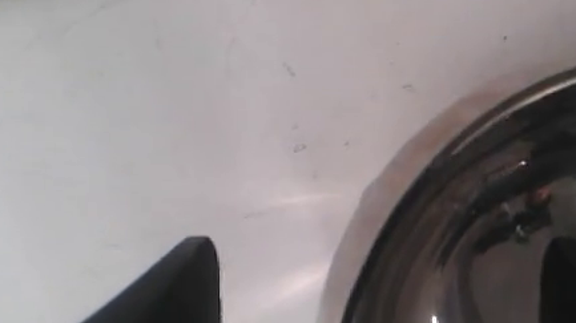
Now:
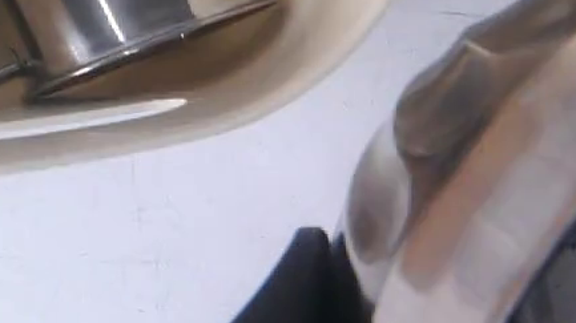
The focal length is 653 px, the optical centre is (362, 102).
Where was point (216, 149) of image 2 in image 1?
[303, 257]
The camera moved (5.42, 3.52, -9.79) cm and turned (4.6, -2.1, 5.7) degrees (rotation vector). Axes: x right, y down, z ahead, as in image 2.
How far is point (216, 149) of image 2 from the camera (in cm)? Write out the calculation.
Match in image 1: (303, 257)
Lens distortion: small
Corrected for the turn = (303, 257) rotated by (-4.6, 2.1, -5.7) degrees = (345, 317)
Shift in y = 317 - 149 = 168 px
Pixels from centre = 317 - 102 = 215 px
Depth = (focal length * move down - pixels from centre * move ahead) / shift = (653 * 3.52 - 215 * (-9.79)) / 168 = (2298.56 - (-2104.85)) / 168 = 4403.41 / 168 = 26.2 cm
